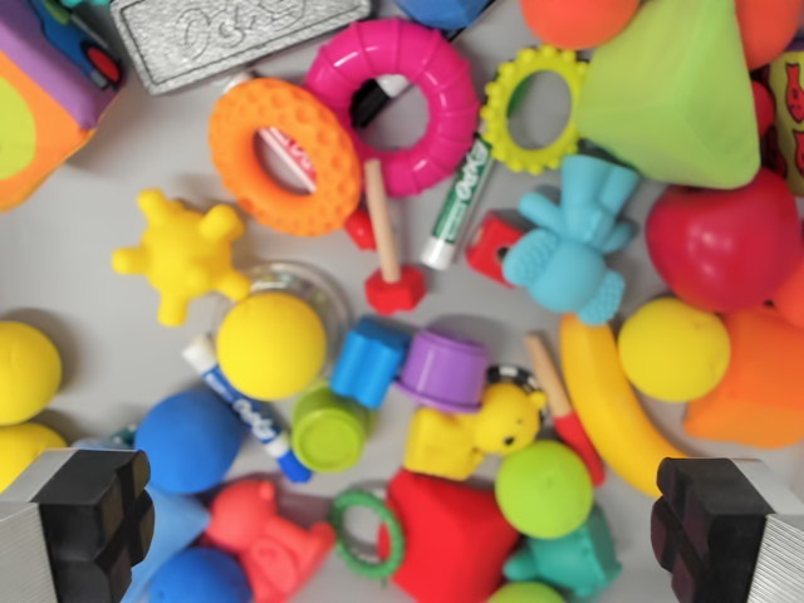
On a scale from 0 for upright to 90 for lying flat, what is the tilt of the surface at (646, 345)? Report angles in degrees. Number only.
41
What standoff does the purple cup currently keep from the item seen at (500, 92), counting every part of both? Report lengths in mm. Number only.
100
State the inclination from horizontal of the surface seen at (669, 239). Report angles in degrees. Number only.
66
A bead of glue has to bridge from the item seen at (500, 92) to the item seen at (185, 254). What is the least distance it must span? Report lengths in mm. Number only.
141
